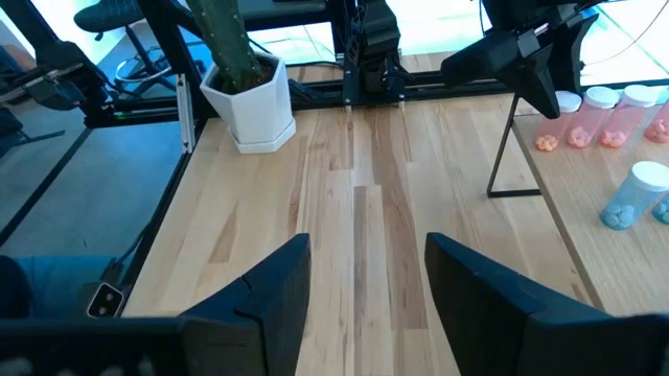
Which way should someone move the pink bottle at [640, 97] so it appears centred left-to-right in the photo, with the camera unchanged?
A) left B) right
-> A)
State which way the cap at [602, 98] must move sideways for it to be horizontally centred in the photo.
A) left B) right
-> A)
